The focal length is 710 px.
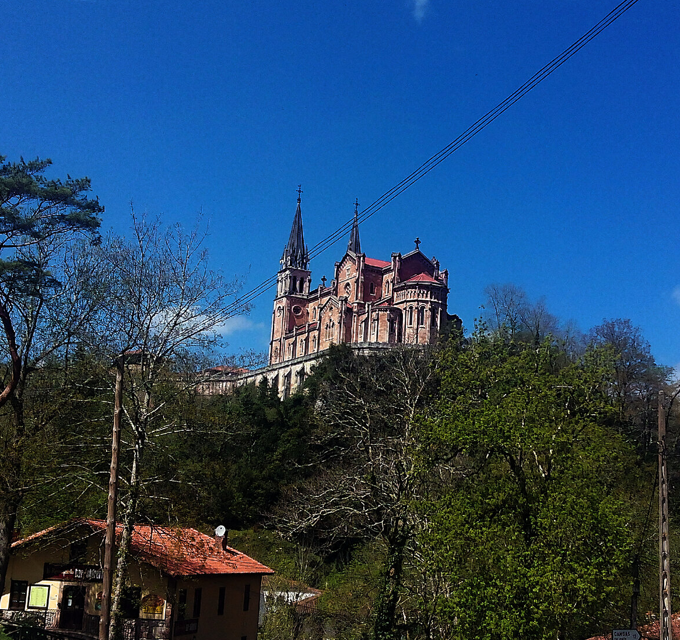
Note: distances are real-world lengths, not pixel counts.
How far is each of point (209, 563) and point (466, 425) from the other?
13.9m

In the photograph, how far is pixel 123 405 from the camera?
20458mm

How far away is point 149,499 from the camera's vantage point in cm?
1871

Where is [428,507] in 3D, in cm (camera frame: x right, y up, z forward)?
(227, -480, 1819)

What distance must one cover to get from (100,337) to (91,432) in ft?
10.7

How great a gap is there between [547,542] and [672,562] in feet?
54.1

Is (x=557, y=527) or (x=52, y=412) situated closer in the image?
(x=557, y=527)

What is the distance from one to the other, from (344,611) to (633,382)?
3091 centimetres

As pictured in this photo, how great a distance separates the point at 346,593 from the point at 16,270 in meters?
23.6

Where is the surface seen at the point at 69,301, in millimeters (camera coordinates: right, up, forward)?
(-9023, 628, 23860)

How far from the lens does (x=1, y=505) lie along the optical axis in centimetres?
2006

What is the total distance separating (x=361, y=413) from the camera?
2291 cm

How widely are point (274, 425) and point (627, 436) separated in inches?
1097

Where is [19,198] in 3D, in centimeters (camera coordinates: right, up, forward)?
(-920, 349, 2059)

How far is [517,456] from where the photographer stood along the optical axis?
18.2 m

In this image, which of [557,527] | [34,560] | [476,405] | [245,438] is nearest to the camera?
[557,527]

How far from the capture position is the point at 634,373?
54124mm

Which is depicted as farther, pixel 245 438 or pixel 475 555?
pixel 245 438

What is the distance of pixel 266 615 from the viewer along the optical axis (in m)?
34.8

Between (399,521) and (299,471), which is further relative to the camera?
(299,471)

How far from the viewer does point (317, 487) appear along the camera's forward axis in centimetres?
3766

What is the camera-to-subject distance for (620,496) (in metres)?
23.2

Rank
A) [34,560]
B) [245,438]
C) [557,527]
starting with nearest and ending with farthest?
1. [557,527]
2. [34,560]
3. [245,438]
